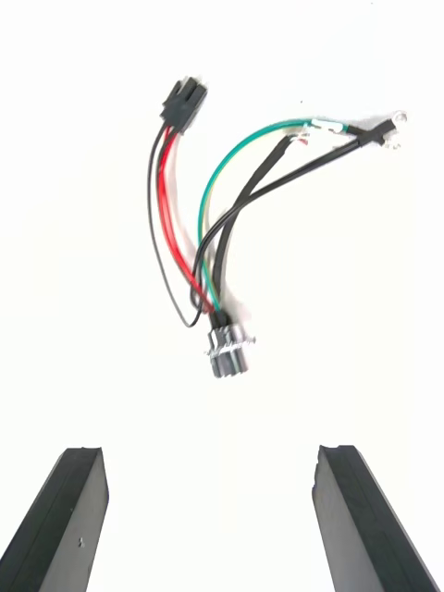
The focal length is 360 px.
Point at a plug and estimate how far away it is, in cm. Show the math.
Pixel: (182, 104)
Endpoints: (168, 126), (196, 82)
Span in the image = √((196 - 168)² + (126 - 82)²) = 52 px
Real span ≈ 2.6 cm
Distance = focal length × real span / span in the image = 360 × 2.6 / 52 = 18.0 cm
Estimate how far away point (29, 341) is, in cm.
27.5
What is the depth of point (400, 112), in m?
0.172
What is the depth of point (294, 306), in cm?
22.4
